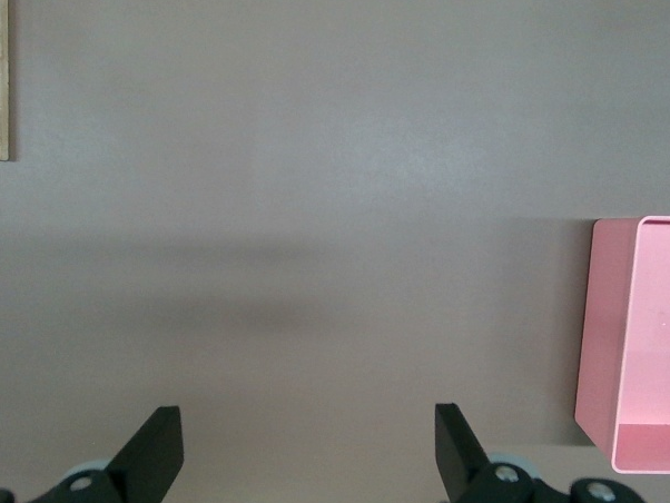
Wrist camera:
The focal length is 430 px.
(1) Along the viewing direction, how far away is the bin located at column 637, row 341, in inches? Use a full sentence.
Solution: The depth of the bin located at column 637, row 341 is 23.9 inches.
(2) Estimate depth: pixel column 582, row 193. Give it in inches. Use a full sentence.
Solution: From the viewpoint of this photo, pixel column 582, row 193 is 23.1 inches away.
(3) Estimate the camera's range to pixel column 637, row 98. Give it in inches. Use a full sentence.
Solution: The camera is separated from pixel column 637, row 98 by 22.4 inches.
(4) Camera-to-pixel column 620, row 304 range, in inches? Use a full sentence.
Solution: From the viewpoint of this photo, pixel column 620, row 304 is 20.5 inches away.
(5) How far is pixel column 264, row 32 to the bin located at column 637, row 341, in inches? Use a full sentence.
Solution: Going straight from pixel column 264, row 32 to the bin located at column 637, row 341 covers 26.3 inches.
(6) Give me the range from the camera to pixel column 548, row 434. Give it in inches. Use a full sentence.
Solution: From the viewpoint of this photo, pixel column 548, row 434 is 24.8 inches away.
